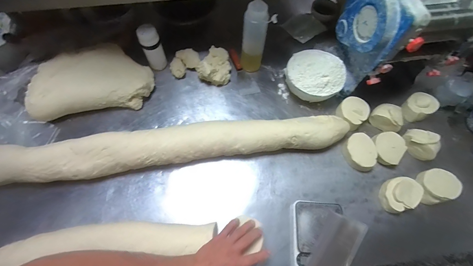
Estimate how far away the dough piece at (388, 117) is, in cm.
74.9
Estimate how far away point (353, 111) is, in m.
0.737
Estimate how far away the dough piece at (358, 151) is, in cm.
70.0
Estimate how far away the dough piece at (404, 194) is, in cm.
65.1
